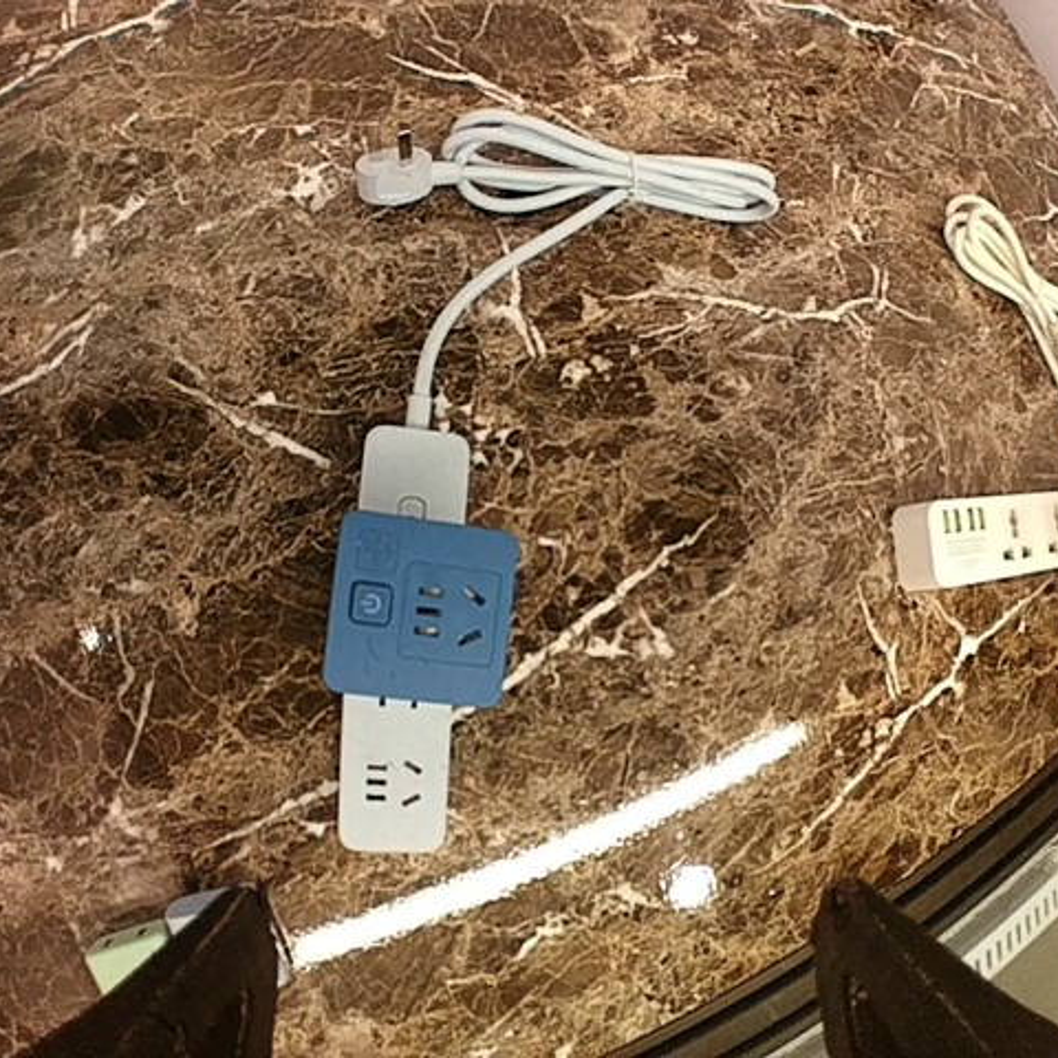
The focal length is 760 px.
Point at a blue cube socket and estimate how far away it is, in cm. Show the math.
Pixel: (419, 605)
Endpoints: (331, 599), (510, 621)
Size in pixels = sqrt((510 - 331)^2 + (621 - 599)^2) = 180 px
Actual size: about 5.9 cm
Distance = focal length * actual size / size in pixels = 760 * 5.9 / 180 = 24.9 cm
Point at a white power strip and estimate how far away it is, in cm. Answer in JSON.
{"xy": [975, 538], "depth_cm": 38.2}
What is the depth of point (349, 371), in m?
0.328
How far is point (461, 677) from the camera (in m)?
0.241
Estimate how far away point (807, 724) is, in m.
0.372
